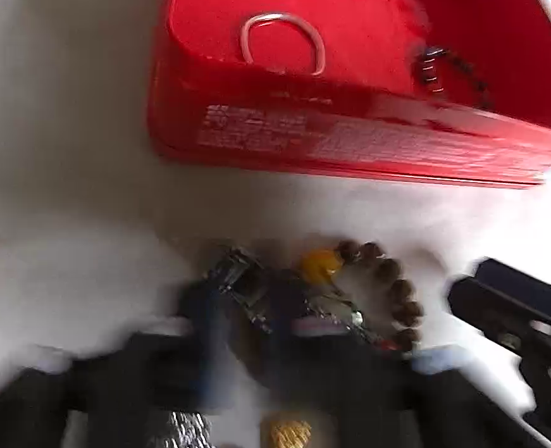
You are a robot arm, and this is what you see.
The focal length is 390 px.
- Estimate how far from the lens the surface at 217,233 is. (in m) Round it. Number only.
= 0.15
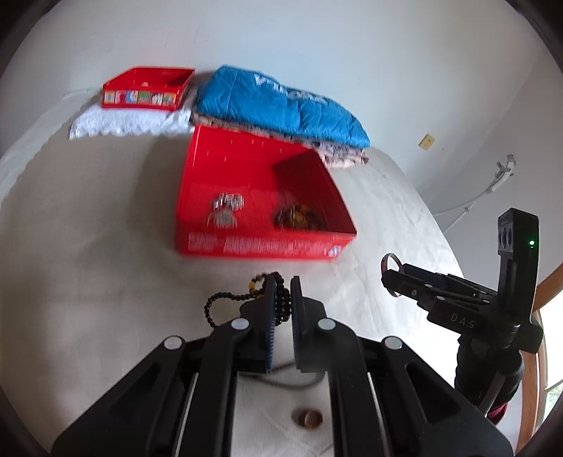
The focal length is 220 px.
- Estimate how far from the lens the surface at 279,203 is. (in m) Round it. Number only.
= 0.38
